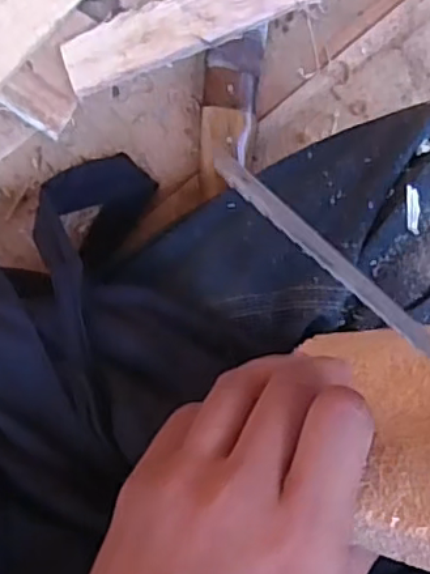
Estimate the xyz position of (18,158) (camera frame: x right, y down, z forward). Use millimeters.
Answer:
(-125, -82, 495)

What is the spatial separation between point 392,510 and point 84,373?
0.17 m

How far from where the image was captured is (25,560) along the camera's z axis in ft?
1.03

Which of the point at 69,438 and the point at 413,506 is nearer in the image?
the point at 413,506

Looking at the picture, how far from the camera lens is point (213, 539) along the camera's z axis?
204 mm

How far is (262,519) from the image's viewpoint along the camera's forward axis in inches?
7.96

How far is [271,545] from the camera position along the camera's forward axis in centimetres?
19.9

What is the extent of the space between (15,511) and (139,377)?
0.250 ft

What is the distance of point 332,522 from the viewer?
7.98 inches

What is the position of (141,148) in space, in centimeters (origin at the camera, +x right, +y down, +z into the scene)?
(-4.6, -9.0, 49.4)

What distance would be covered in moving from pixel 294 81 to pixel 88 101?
13.5cm

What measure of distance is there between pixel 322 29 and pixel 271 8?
0.04 metres

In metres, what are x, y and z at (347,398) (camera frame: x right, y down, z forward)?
(0.039, 0.033, 0.211)

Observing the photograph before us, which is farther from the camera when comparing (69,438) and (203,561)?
(69,438)

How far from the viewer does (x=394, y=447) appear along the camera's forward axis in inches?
9.20

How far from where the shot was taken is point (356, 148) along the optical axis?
34.1cm

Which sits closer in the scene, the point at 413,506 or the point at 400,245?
the point at 413,506

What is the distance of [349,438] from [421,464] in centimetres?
3.4

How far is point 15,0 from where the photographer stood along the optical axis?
0.47 meters

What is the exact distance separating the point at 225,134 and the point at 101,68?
86 mm

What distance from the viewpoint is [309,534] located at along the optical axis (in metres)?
0.20
